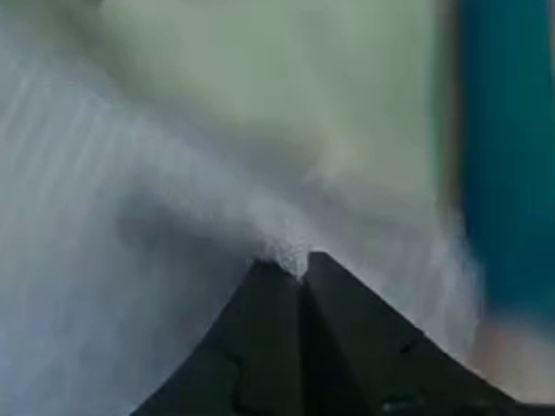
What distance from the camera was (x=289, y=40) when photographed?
29.4 centimetres

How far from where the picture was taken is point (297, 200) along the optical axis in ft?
0.843

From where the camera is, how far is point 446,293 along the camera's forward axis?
0.867 ft

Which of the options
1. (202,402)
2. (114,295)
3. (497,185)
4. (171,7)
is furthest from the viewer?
(497,185)

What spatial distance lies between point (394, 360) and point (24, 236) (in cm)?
15.7

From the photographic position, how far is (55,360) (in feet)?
0.632

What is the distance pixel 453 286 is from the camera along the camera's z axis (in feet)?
0.900

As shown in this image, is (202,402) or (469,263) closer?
(202,402)

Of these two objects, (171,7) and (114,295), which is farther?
(171,7)

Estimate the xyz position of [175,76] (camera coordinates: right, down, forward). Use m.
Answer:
(-0.039, -0.049, 0.250)

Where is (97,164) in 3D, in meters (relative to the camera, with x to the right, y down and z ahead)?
(-0.060, -0.015, 0.222)

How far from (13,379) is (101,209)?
59 mm

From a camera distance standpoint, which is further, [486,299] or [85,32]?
[486,299]

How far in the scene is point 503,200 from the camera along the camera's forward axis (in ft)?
0.936

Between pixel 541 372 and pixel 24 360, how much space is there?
0.211 meters

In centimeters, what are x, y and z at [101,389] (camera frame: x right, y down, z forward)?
(-5.1, 5.2, 19.6)

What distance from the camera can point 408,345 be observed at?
76mm

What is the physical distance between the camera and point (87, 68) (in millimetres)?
233

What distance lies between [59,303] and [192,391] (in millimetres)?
147

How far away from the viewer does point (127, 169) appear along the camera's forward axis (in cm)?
22.7

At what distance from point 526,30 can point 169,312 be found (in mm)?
208

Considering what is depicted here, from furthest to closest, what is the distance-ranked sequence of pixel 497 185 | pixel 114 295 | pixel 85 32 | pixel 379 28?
pixel 379 28
pixel 497 185
pixel 85 32
pixel 114 295

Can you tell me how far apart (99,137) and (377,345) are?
0.171 m
